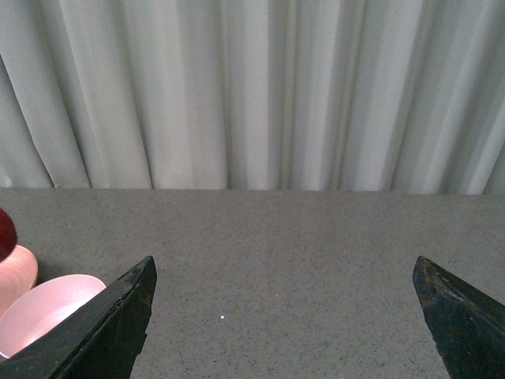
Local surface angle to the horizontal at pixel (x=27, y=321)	65 deg
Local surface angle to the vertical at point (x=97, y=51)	2 deg
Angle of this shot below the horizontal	29 deg
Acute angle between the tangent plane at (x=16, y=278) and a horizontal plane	10 deg
